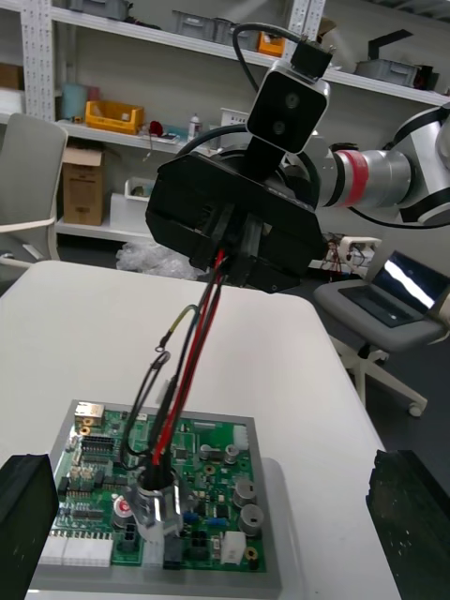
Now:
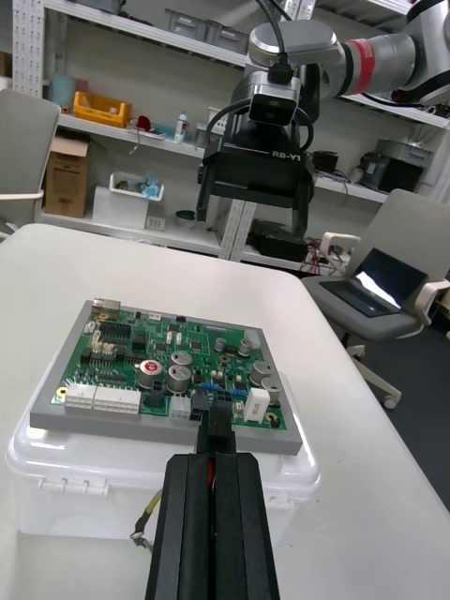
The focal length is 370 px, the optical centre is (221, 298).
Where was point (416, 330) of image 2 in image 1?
[442, 336]
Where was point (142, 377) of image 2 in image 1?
[116, 516]
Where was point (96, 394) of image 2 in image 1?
[65, 549]
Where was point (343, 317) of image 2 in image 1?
[363, 328]
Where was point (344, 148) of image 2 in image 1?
[364, 139]
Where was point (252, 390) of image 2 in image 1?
[228, 534]
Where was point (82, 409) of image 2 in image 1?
[53, 565]
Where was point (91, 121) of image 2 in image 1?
[103, 130]
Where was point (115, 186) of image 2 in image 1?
[131, 192]
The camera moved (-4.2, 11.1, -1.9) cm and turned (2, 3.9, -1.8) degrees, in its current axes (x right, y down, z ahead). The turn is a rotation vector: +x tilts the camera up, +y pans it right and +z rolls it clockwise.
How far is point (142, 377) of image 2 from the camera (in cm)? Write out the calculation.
Match in image 1: (116, 516)
Lens distortion: small
Corrected for the turn = (116, 516) rotated by (-2, -3.9, 1.8) degrees = (78, 535)
Parallax in y = 535 - 377 = 158 px
Pixels from centre = 535 - 298 = 237 px
Depth = (focal length * move down - pixels from centre * move ahead) / parallax = (370 * 11.1 - 237 * (-1.9)) / 158 = (4107 - (-450.3)) / 158 = 4557.3 / 158 = 28.8 cm
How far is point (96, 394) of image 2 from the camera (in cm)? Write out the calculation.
Match in image 1: (65, 549)
Lens distortion: too large to triangulate
Depth by eye: about 25.5 cm
